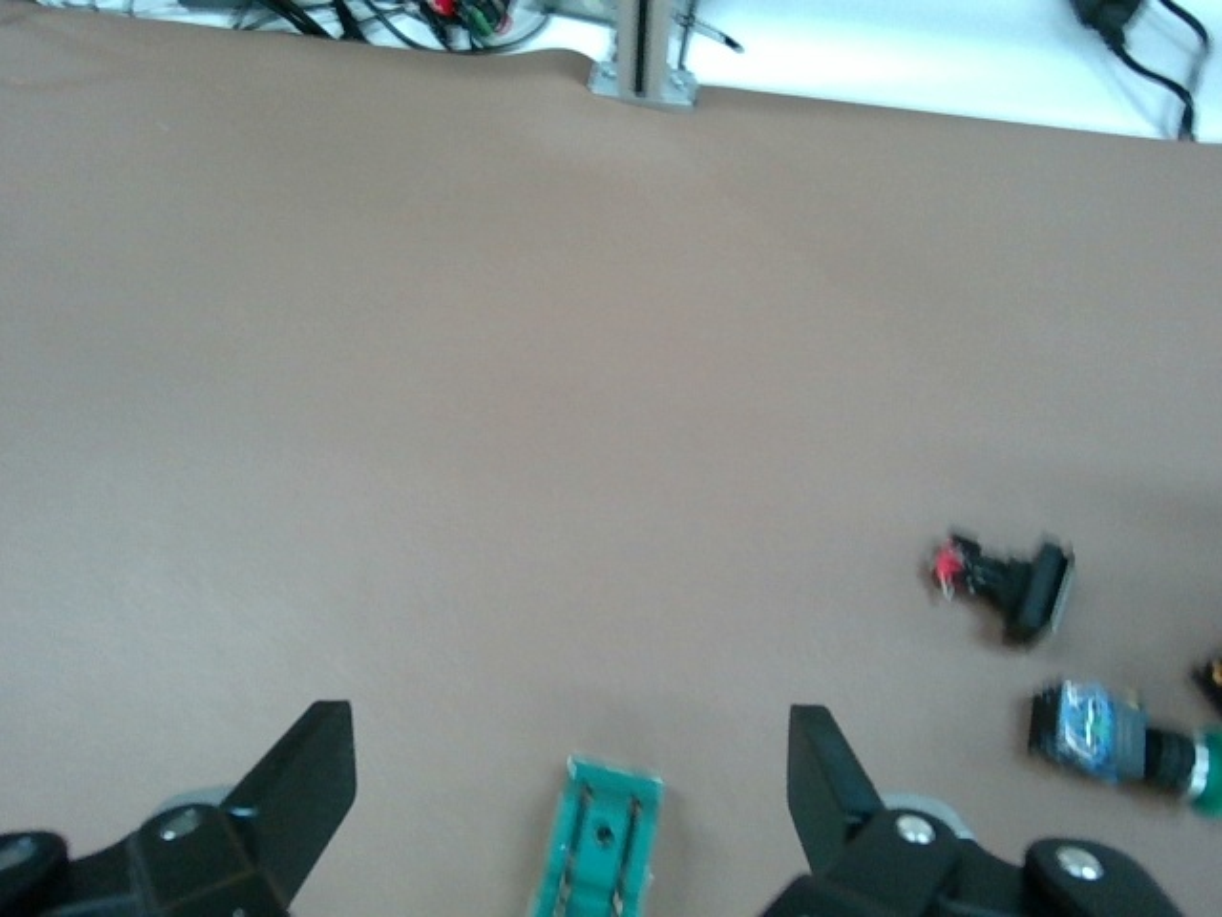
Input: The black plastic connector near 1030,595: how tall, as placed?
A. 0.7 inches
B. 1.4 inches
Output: B
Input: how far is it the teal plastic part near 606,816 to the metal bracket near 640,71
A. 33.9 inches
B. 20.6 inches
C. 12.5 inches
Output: B
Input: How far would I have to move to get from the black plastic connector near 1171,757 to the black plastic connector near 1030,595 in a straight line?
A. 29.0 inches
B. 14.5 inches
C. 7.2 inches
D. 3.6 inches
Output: D
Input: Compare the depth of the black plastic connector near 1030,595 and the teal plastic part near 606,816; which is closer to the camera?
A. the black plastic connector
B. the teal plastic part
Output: B
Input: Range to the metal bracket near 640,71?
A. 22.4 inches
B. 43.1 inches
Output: A
